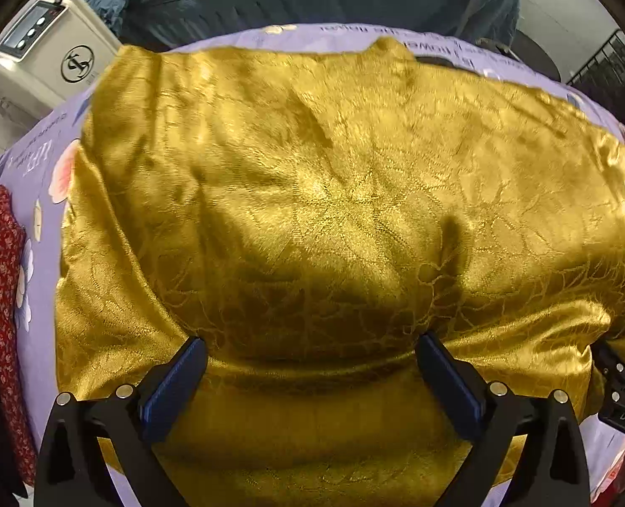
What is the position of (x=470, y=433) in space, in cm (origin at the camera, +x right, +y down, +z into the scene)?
(4.7, 5.3, 5.2)

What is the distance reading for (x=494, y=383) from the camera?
60 millimetres

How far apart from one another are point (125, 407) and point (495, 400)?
0.110 metres

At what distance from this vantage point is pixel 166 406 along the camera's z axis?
0.208ft

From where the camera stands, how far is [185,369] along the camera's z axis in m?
0.080

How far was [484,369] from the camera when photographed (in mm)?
87

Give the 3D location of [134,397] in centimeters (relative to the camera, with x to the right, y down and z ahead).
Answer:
(-5.5, 4.4, 5.5)

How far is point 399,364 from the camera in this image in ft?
0.340

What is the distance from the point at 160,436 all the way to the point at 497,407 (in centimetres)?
10.3

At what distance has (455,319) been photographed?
3.88 inches

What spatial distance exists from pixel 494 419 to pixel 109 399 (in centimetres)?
11.4

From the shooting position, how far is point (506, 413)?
4.7cm

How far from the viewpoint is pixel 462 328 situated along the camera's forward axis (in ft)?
0.322

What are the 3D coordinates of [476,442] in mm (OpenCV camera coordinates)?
(45, 50, 44)

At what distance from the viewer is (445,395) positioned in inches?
2.85
